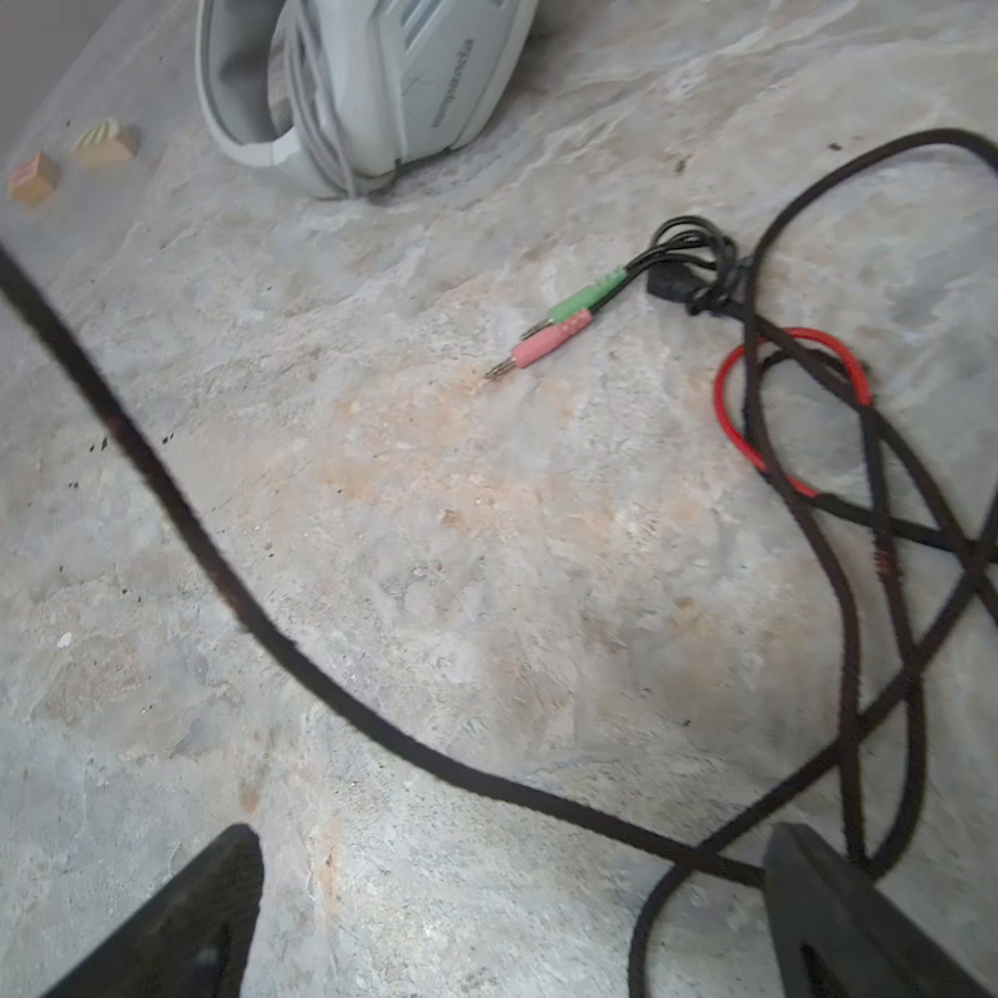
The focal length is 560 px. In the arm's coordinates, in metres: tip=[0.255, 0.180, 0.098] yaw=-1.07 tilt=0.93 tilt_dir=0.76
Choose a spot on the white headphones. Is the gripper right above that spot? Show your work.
White headphones: at (380, 77)
Spot straight below the gripper: (595, 833)
Error right in the image ≈ -0.062 m
Error up in the image ≈ 0.271 m
Image right, in the arm's axes = (cos(yaw), sin(yaw)) = (cos(-1.07), sin(-1.07)) = (0.480, -0.877)
Image up, in the arm's axes = (-sin(yaw), cos(yaw)) = (0.877, 0.480)
Move = error right · image right + error up · image up = -0.062 · (0.480, -0.877) + 0.271 · (0.877, 0.480) = (0.208, 0.184) m
New position = tip + move = (0.255, 0.180) + (0.208, 0.184) = (0.463, 0.364) m
Length of the move = √(0.208² + 0.184²) = 0.278 m
Lined up (within 0.02 m)? 0.278 ≥ 0.02, so no
